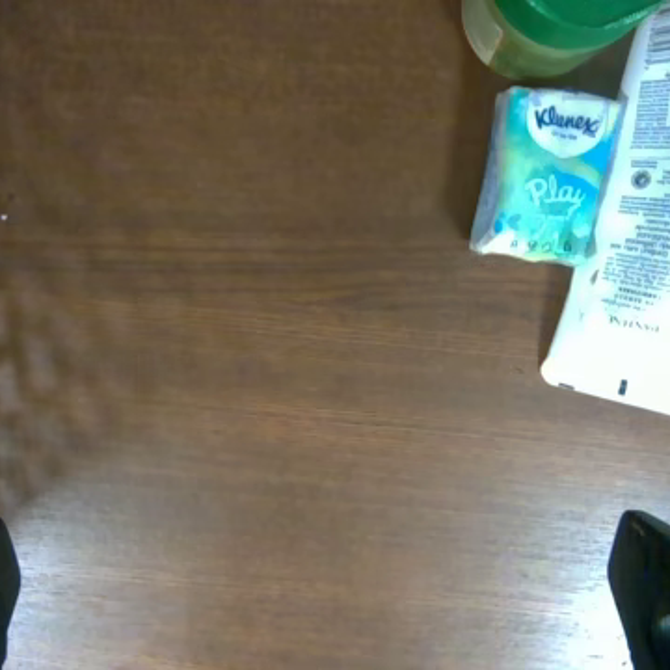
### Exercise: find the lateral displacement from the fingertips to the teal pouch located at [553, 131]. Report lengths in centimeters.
From here, 10.2 cm right.

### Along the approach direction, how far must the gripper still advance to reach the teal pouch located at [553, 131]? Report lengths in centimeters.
20.3 cm from the fingertips.

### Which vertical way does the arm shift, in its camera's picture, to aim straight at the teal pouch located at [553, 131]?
Looks like up.

